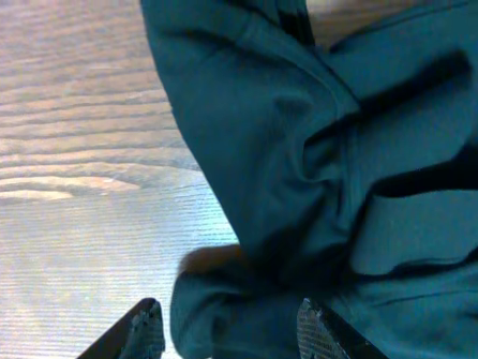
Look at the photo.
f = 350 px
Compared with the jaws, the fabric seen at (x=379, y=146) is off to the right.
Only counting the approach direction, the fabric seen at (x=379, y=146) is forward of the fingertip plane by 124 mm.
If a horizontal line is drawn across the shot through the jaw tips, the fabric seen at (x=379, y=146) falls above it.
